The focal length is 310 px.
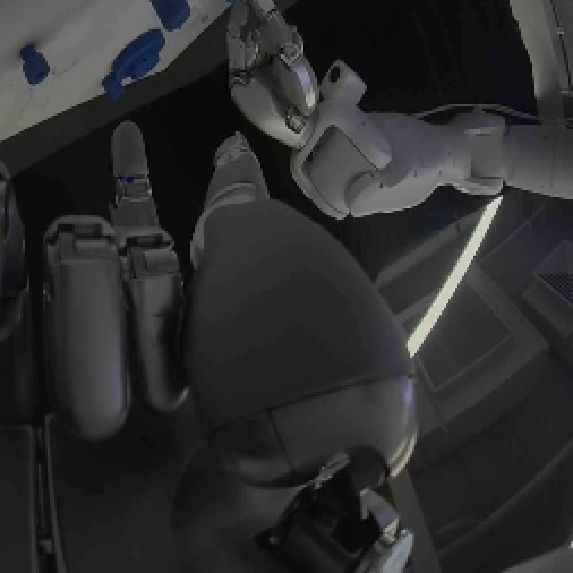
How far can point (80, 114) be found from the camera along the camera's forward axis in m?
0.277

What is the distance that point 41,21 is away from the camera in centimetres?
8.1

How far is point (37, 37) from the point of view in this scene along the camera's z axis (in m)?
0.087

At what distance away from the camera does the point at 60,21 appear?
0.091 meters

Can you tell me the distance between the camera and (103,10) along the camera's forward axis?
113mm

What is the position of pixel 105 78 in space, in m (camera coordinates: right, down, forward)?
(-0.173, -0.161, 0.227)

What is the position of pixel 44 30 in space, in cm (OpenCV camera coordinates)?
(-11.1, -9.4, 8.7)

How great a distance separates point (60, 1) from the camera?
79mm

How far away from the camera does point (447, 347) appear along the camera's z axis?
2195 mm

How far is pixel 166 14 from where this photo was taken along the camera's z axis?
0.351ft

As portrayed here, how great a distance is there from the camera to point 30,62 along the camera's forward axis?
8.8cm
